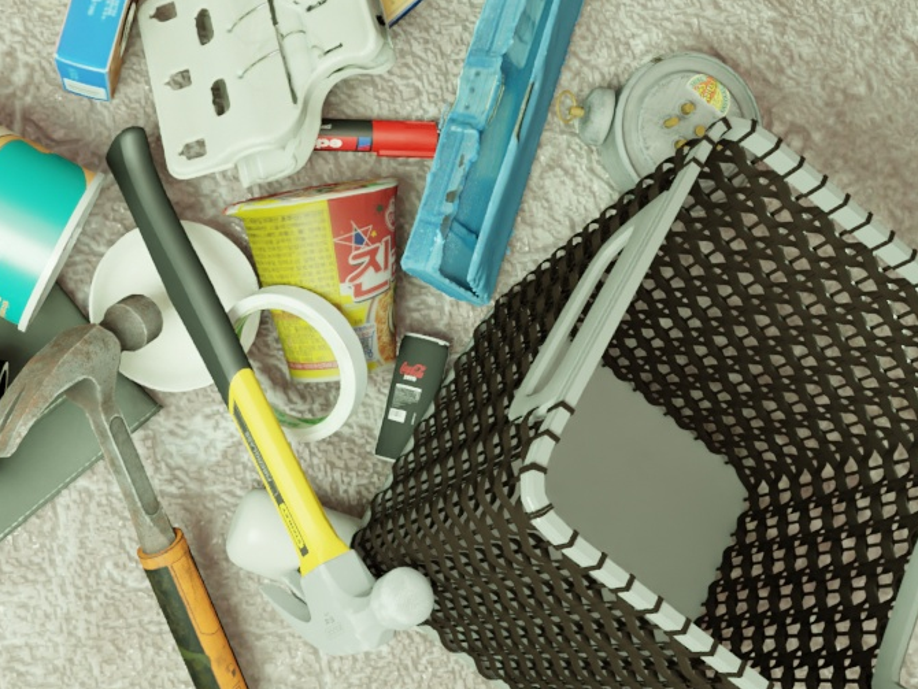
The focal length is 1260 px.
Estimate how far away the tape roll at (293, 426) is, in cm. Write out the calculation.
Edges: (264, 286), (332, 434)
Physical span across the line of sight ≈ 9.5 cm
Span in pixels = √((332 − 264)² + (434 − 286)²) = 163 px
Distance from the camera = focal length × physical span / span in pixels = 1260 × 9.5 / 163 = 73.4 cm
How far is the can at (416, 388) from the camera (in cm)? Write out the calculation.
Edges: (425, 334), (397, 459)
Physical span across the line of sight ≈ 8.0 cm
Span in pixels = √((425 − 397)² + (459 − 334)²) = 128 px
Distance from the camera = focal length × physical span / span in pixels = 1260 × 8.0 / 128 = 78.8 cm
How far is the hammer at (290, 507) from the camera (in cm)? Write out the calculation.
Edges: (110, 142), (416, 627)
Physical span across the line of sight ≈ 32.1 cm
Span in pixels = √((416 − 110)² + (627 − 142)²) = 573 px
Distance from the camera = focal length × physical span / span in pixels = 1260 × 32.1 / 573 = 70.6 cm
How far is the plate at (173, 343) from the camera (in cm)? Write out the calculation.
Edges: (88, 316), (258, 316)
Physical span across the line of sight ≈ 10.4 cm
Span in pixels = 258 − 88 = 170 px
Distance from the camera = focal length × physical span / span in pixels = 1260 × 10.4 / 170 = 77.1 cm
